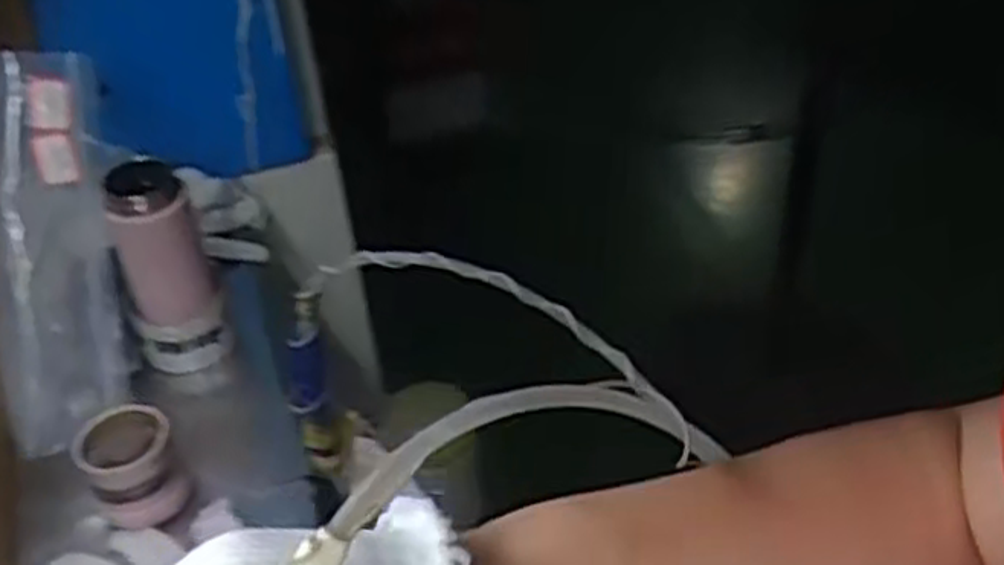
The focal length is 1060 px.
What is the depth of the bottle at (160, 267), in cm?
86.9
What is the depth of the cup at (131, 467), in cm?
79.4
